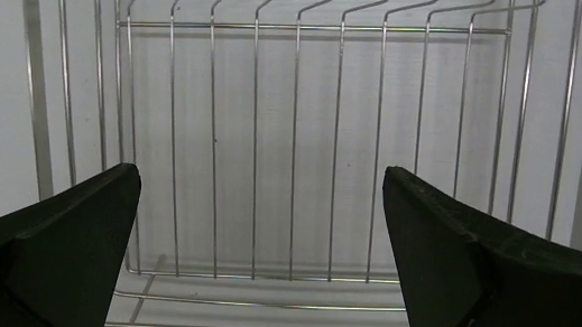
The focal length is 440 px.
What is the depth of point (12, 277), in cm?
8.1
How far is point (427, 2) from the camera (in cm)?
32.6
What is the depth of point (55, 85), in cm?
34.8
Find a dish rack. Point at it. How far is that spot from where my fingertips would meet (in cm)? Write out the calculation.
Where the fingertips would meet: at (258, 175), depth ≈ 14.9 cm
Dish rack: at (286, 26), depth ≈ 33.0 cm
Ahead = object depth - fingertip depth = 33.0 - 14.9 = 18.1 cm
Right of the fingertips ≈ 1.5 cm
Down from the fingertips ≈ -9.2 cm
Distance = √(ahead² + right² + down²) = √(18.1² + 1.5² + (-9.2)²) = 20.4 cm
